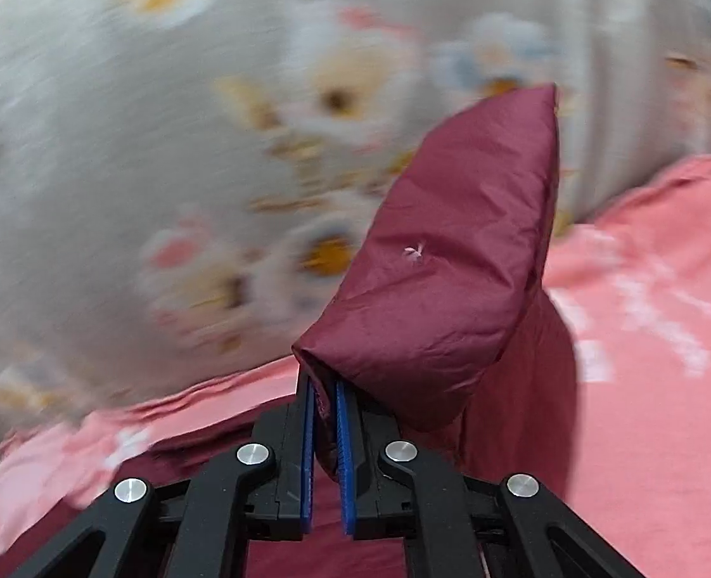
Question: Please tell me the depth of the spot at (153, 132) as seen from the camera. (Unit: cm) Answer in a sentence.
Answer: In camera coordinates, the spot at (153, 132) has a depth of 36.1 centimetres.

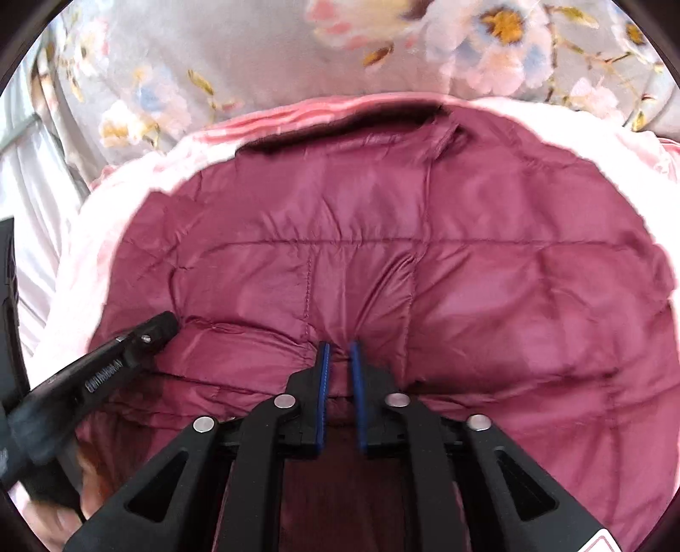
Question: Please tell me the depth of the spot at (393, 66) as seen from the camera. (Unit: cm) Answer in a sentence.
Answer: In camera coordinates, the spot at (393, 66) has a depth of 26.7 centimetres.

